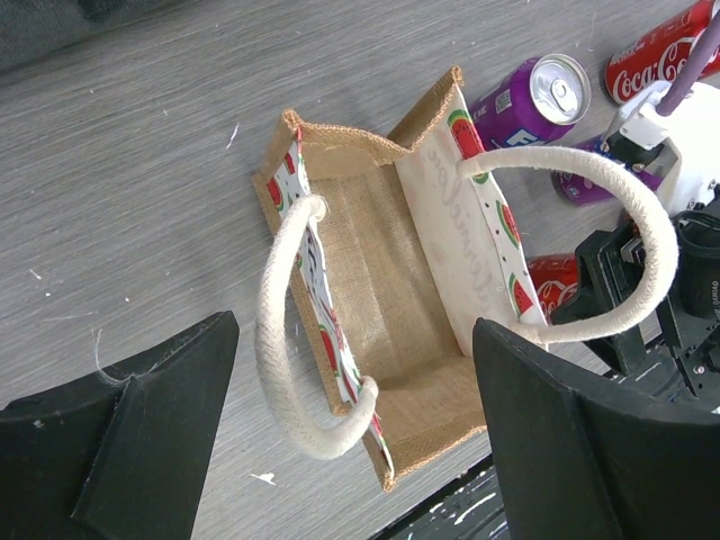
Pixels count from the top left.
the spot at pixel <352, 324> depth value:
15.5 inches
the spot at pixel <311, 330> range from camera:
14.9 inches
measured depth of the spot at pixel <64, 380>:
13.2 inches
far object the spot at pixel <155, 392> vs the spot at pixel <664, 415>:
the spot at pixel <155, 392>
